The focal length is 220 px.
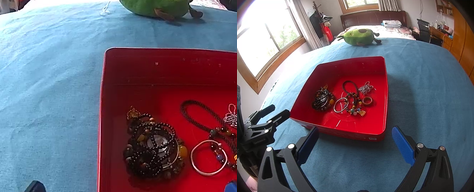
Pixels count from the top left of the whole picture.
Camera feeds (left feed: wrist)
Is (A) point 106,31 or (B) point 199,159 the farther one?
(A) point 106,31

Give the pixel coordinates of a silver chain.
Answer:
(236, 118)

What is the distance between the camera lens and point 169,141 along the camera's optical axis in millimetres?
237

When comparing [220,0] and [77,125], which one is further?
[220,0]

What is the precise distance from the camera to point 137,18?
0.532m

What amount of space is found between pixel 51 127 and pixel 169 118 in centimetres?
16.1

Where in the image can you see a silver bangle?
(207, 162)

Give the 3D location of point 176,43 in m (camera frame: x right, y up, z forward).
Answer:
(0.119, 0.112, 0.441)

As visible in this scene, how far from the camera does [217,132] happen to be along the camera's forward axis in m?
0.267

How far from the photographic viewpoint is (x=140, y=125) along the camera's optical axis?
253mm

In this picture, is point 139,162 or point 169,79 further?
point 169,79

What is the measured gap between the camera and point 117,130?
10.97 inches

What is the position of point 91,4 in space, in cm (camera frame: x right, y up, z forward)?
(-8.5, 28.5, 63.2)

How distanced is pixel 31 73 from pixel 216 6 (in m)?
1.761

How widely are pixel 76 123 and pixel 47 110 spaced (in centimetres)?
5.2

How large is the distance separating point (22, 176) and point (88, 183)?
0.266ft

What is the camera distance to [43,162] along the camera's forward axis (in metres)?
0.243

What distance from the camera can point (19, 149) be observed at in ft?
0.842

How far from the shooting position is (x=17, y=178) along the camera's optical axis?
0.226 metres
